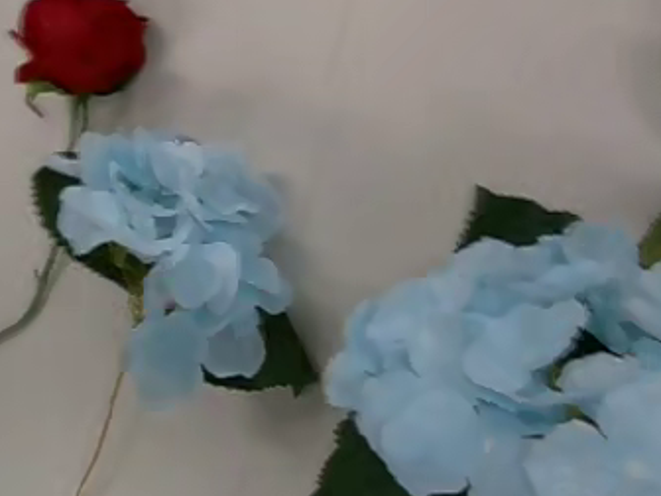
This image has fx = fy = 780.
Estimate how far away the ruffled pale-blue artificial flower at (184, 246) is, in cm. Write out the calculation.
Physical size ≈ 14.6 cm
Endpoints: (130, 135), (249, 377)
Size in the image = √((249 − 130)² + (377 − 135)²) = 270 px
Distance from the camera = focal length × physical size / size in the image = 780 × 14.6 / 270 = 42.2 cm
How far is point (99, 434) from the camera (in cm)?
52.7
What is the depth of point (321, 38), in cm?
41.9
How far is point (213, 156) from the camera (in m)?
0.43
